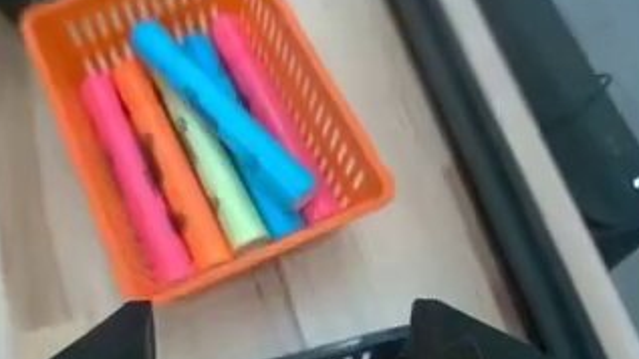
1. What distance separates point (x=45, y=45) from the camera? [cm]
It's roughly 28.9 centimeters from the lens.
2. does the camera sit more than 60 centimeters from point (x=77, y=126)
No.
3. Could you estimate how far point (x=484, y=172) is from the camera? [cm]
Its depth is about 31.3 centimeters.
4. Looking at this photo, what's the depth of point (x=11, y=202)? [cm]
That's 30.7 centimeters.
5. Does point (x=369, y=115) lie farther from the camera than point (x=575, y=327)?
Yes.
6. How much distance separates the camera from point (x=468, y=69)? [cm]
That's 33.2 centimeters.
